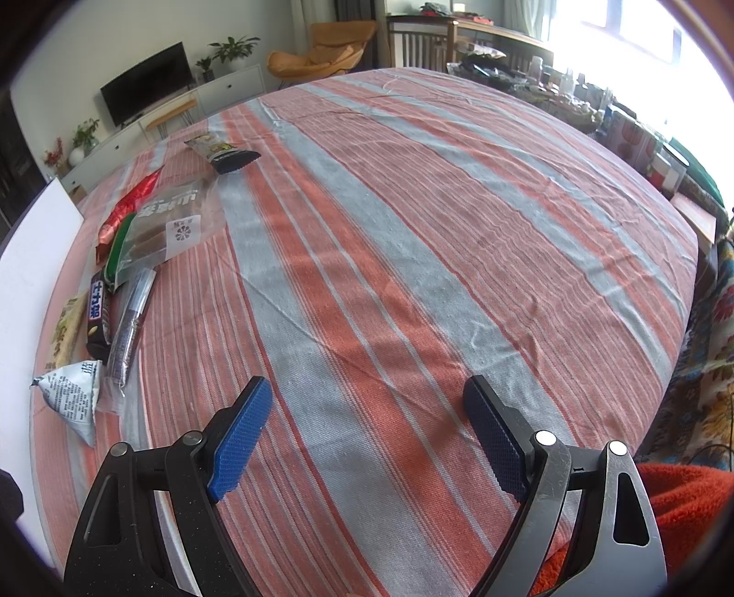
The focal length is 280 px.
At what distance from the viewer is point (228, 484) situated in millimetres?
64

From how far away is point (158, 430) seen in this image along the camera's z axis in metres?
0.11

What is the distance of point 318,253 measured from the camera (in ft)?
0.55

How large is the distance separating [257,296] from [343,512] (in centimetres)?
11.9

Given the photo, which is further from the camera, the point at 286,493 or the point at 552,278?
the point at 552,278

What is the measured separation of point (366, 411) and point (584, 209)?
0.24 meters

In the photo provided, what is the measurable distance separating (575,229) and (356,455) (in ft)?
0.70

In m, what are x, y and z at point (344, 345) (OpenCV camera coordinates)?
(-0.009, 0.020, 0.132)

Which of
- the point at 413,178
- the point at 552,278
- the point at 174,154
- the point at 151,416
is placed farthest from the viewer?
the point at 174,154

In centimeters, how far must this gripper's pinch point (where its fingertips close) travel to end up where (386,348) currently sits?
1.9

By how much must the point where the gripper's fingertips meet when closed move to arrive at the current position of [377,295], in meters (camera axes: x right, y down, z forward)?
(0.006, -0.041, 0.018)

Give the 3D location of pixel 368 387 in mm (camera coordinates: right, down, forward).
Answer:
(2, 37, 120)

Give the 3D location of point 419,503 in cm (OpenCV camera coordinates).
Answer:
(2.2, 8.0, 9.1)

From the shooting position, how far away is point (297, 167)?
229 millimetres

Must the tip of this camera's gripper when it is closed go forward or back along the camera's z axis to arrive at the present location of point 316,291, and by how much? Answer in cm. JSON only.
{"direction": "forward", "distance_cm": 2.2}

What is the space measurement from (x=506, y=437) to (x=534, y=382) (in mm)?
58

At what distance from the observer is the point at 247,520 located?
8.8cm

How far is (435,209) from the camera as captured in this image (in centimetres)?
18.2

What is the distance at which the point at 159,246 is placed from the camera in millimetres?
159

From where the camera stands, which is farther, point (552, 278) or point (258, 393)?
point (552, 278)

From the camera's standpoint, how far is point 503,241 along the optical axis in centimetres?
16.2

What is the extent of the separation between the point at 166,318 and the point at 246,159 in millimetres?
164

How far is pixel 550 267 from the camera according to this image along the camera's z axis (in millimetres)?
149

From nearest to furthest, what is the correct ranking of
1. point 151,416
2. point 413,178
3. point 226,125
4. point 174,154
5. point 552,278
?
point 151,416, point 552,278, point 413,178, point 174,154, point 226,125

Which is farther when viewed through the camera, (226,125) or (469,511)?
(226,125)

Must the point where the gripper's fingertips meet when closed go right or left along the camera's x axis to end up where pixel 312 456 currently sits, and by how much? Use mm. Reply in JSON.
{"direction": "left", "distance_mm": 22}

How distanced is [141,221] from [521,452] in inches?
10.52
